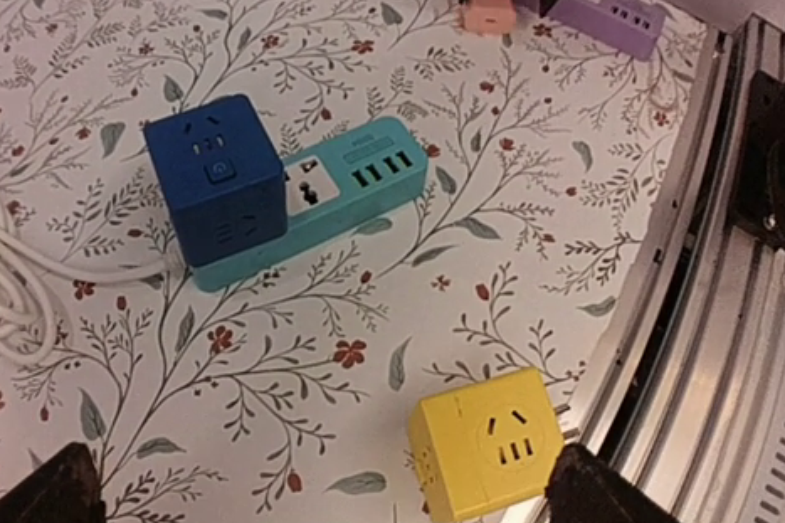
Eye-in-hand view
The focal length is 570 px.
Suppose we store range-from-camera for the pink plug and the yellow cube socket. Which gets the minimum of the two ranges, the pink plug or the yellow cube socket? the yellow cube socket
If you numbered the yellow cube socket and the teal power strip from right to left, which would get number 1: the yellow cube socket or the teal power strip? the yellow cube socket
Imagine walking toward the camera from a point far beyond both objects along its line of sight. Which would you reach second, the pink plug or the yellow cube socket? the yellow cube socket
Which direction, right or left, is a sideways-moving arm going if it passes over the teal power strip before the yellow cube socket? right
